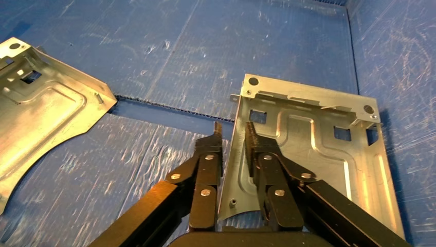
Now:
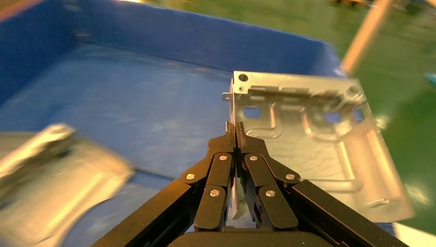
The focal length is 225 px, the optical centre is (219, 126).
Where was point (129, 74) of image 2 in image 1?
out of view
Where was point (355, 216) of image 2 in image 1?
on the gripper
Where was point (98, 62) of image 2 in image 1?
out of view
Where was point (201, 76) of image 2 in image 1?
out of view
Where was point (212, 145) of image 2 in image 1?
on the gripper
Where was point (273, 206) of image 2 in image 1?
on the gripper
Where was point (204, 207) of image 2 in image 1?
on the gripper
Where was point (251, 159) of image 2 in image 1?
on the gripper
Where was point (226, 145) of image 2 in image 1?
on the gripper
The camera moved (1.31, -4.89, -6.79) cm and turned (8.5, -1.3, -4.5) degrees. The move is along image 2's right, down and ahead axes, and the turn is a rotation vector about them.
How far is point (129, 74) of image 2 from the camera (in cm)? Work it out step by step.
Match in image 1: out of view, so can't triangulate
Depth ≈ 32.0 cm
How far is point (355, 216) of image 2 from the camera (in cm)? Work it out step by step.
Match in image 1: it moves with the camera, so can't triangulate
Depth ≈ 7.7 cm
